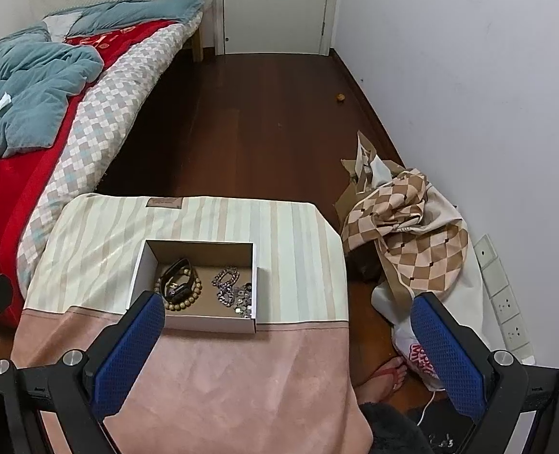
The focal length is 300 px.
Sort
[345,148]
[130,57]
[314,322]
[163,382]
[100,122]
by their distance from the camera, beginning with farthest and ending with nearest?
[345,148] → [130,57] → [100,122] → [314,322] → [163,382]

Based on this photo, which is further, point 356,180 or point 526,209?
point 356,180

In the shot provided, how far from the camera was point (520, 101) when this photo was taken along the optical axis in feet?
1.71

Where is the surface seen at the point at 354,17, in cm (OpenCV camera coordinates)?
(48.6, -135.4, 153.5)

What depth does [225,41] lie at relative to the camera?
79.30 inches

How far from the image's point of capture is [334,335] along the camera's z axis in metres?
0.43

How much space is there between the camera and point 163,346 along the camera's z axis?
1.329ft

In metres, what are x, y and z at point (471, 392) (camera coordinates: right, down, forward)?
(0.056, 0.050, 0.064)

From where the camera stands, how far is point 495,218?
688 mm

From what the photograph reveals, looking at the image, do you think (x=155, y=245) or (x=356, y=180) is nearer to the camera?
(x=155, y=245)

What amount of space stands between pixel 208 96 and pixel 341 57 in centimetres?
105.8

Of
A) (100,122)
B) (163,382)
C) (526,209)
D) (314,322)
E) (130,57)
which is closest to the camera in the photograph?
(163,382)

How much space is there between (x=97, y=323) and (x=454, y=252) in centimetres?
85.6

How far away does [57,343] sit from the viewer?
362mm

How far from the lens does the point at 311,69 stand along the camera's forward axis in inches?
77.55

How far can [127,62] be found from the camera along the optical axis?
3.106 feet

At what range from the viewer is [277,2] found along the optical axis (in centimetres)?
177.2

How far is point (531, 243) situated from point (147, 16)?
2.06 meters

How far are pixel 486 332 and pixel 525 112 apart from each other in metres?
0.62

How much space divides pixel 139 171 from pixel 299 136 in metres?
0.80

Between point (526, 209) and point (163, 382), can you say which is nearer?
point (163, 382)

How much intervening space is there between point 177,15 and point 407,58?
128.0cm

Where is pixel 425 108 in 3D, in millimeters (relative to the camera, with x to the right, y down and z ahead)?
(574, -459, 1001)
